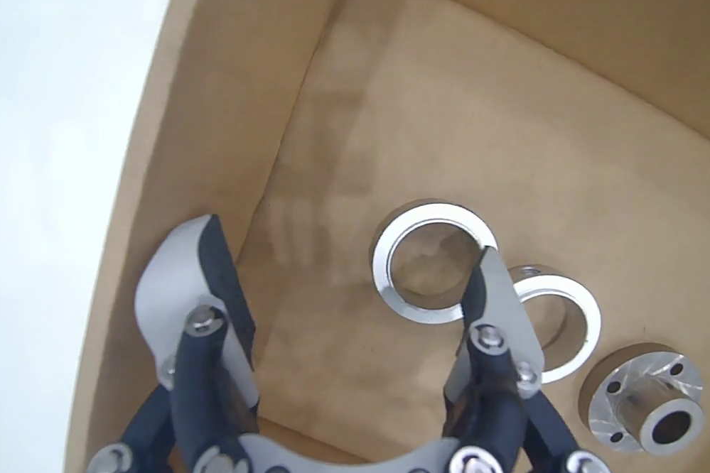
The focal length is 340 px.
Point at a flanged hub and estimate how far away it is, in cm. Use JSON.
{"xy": [646, 400], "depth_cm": 13.6}
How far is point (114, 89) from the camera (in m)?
0.13
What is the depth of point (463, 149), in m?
0.13
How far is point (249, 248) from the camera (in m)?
0.14
